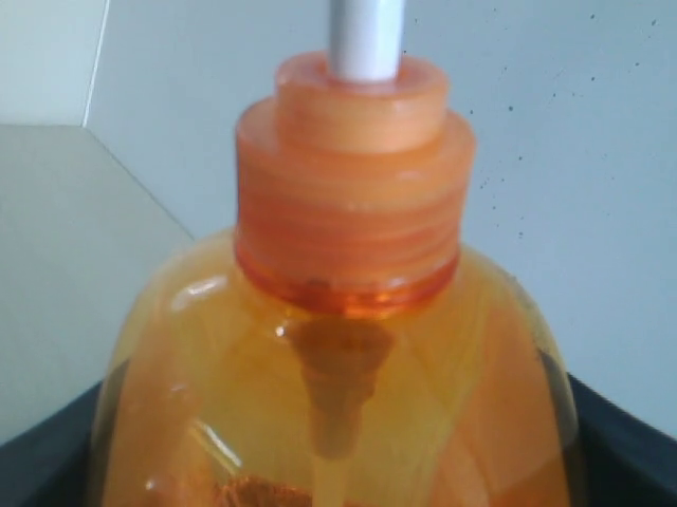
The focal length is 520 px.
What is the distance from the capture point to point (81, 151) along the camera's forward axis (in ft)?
2.664

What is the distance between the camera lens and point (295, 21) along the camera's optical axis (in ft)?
1.856

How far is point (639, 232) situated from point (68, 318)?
1.686 feet

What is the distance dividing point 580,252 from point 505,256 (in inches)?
2.33

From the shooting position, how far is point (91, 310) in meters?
0.545

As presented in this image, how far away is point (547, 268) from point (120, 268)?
465mm

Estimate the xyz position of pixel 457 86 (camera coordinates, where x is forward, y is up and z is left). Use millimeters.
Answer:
(451, 126, -104)

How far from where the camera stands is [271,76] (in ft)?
1.966

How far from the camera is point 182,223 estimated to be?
29.34 inches

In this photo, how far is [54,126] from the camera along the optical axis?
845 millimetres

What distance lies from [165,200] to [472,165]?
1.582ft

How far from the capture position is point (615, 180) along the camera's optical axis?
0.384 metres

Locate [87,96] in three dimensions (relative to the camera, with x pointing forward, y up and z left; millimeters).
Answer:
(846, 219, 401)

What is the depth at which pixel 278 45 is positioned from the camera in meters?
0.585

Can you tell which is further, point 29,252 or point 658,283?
point 29,252

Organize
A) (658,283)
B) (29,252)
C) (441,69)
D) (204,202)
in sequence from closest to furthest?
(658,283) → (441,69) → (29,252) → (204,202)

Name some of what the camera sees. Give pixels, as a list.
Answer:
- bottle (349, 350)

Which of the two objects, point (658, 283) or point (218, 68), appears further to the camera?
point (218, 68)
